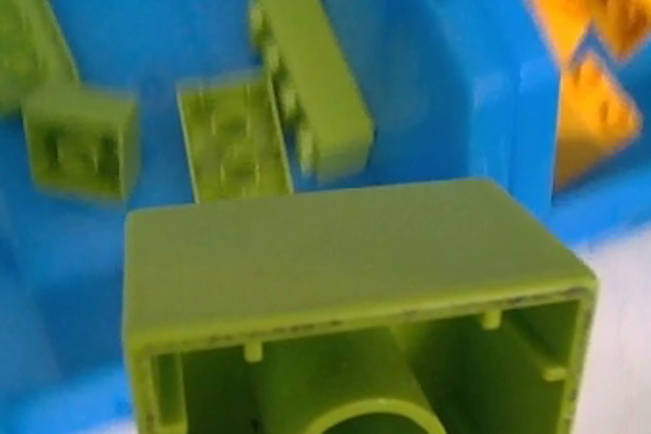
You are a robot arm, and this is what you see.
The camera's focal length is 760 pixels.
To set a block down between the lime green lego near (354, 360) and the small green brick near (85, 152) in the image, which side of the lime green lego near (354, 360) should it go on, right or left?
left
Does the lime green lego near (354, 360) miss out on being the less distant of it and the small green brick near (85, 152) from the lens?
no
If a sonar at the camera pinged, whose echo would come back last, the small green brick near (85, 152) or the lime green lego near (354, 360)?
the small green brick
Compared with the spot now at the image centre, does the small green brick near (85, 152) slip out of the picture later or earlier when the camera turns left?
later
